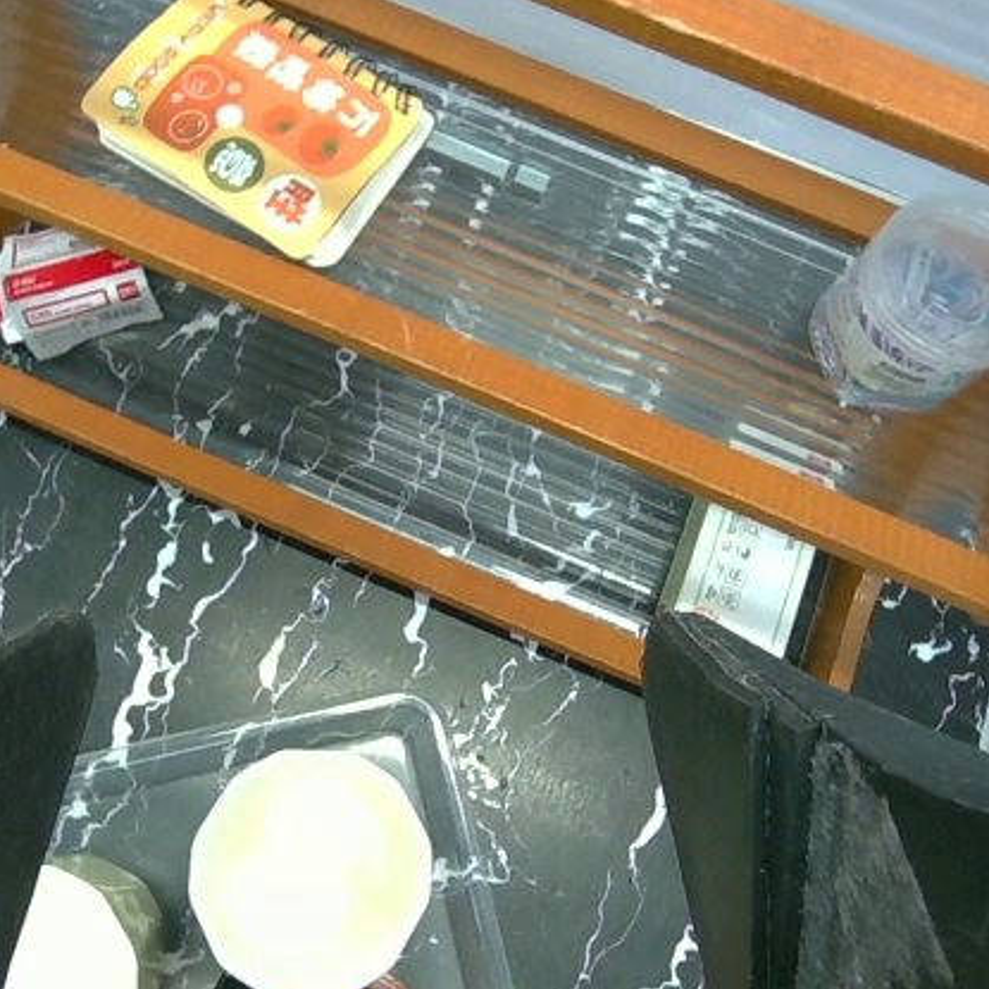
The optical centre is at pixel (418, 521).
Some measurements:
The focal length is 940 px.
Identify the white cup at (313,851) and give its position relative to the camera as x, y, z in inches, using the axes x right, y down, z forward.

(-1.5, 4.6, 13.0)

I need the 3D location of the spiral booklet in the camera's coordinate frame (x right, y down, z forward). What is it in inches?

(-2.6, -6.0, 13.5)

